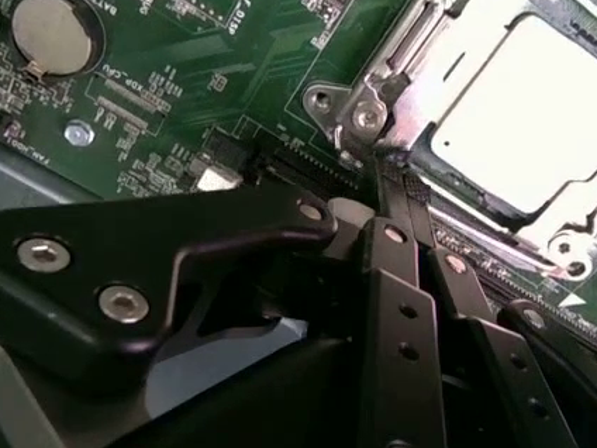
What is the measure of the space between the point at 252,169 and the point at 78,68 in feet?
0.171

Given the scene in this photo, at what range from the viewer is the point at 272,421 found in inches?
2.91

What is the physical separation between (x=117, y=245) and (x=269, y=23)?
8.2 centimetres

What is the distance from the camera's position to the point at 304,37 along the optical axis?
14.4 cm

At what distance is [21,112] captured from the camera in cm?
16.4

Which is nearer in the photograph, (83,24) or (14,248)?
(14,248)

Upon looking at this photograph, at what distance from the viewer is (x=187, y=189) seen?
169mm

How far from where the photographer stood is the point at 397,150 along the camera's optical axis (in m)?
0.149

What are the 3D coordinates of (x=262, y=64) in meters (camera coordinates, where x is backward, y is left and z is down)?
(-0.149, 0.009, -0.042)

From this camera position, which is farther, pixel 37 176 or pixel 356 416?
pixel 37 176

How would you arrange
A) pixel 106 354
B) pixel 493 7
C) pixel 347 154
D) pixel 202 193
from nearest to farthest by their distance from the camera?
pixel 106 354
pixel 202 193
pixel 493 7
pixel 347 154

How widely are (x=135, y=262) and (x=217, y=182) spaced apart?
0.065 meters

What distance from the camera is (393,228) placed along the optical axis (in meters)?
0.123

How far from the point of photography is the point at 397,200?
5.35 inches

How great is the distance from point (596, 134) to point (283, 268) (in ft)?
0.301

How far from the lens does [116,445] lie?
0.213ft

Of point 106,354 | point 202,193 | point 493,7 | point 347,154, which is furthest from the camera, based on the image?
point 347,154

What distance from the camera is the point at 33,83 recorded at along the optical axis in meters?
0.151

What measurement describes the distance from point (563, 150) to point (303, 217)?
0.255 ft

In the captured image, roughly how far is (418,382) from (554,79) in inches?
3.66

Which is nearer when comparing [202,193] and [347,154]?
[202,193]

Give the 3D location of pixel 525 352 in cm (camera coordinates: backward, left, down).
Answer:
(-9.6, -4.1, 2.3)

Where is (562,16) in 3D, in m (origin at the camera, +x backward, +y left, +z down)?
(-0.130, -0.064, -0.051)
